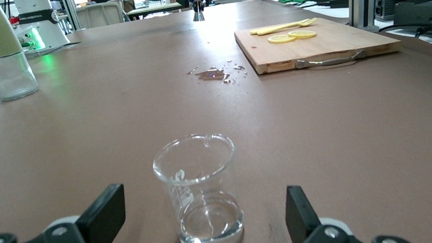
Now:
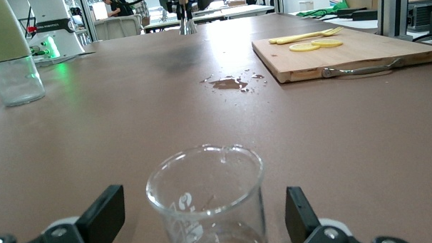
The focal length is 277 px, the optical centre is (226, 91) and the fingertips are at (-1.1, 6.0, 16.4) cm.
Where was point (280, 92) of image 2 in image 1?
[258, 83]
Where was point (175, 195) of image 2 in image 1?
[172, 171]
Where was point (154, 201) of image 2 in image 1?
[159, 174]
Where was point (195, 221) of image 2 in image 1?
[187, 187]
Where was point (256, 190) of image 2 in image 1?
[230, 165]
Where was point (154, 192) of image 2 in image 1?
[158, 169]
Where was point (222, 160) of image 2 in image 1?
[206, 145]
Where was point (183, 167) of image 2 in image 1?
[178, 151]
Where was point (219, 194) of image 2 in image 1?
[205, 170]
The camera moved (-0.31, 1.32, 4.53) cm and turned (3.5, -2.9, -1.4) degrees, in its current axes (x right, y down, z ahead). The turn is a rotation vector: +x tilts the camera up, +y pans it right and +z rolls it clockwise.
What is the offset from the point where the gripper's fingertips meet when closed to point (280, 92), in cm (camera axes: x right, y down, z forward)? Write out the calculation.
Match in image 1: (258, 83)
Lens distortion: small
Without the rotation = (258, 83) rotated by (-3.5, 2.9, 1.4) degrees = (272, 101)
Parallax in y = 101 - 92 = 9 px, too small to triangulate
Depth: about 36.3 cm
Right of the camera = (x - centre x) * depth / focal length = (280 - 226) * 36.3 / 277 = 7.1 cm
Down from the camera = (y - centre y) * depth / focal length = (92 - 91) * 36.3 / 277 = 0.1 cm
Offset = (right, down, depth) - fingertips = (7.1, 0.1, 36.3) - (-1.1, 6.0, 16.4) = (8.2, -5.9, 19.9) cm
Would the fingertips close on that exact spot? no
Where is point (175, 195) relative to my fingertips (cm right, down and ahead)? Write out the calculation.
Match in image 1: (172, 171)
Lens distortion: small
Without the rotation = (172, 171) rotated by (-3.5, 2.9, 1.4) degrees = (183, 188)
Parallax in x = 183 - 175 = 8 px, too small to triangulate
Depth: about 17.3 cm
Right of the camera = (x - centre x) * depth / focal length = (175 - 226) * 17.3 / 277 = -3.2 cm
Down from the camera = (y - centre y) * depth / focal length = (195 - 91) * 17.3 / 277 = 6.5 cm
Offset = (right, down, depth) - fingertips = (-3.2, 6.5, 17.3) - (-1.1, 6.0, 16.4) = (-2.1, 0.5, 0.9) cm
Would the fingertips close on that exact spot? maybe
